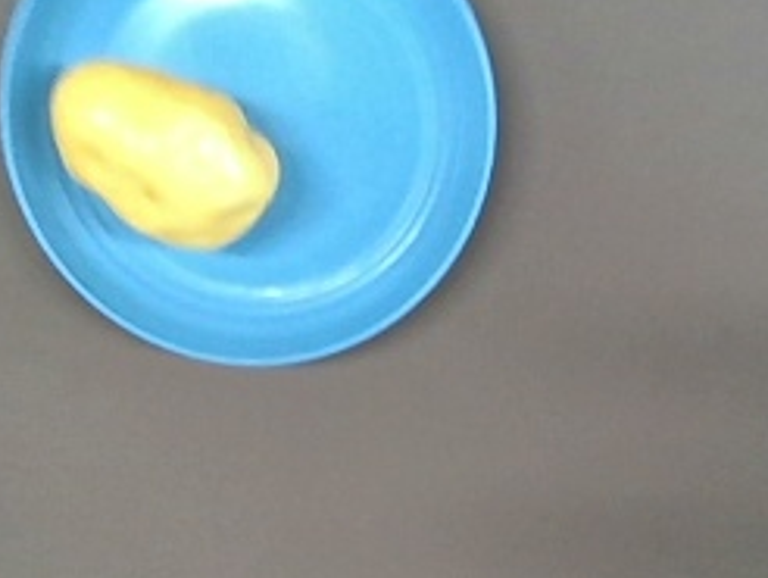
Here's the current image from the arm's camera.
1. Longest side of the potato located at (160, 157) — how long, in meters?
0.088 m
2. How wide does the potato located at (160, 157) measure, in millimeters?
60 mm
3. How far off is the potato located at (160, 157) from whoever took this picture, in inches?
17.7 in
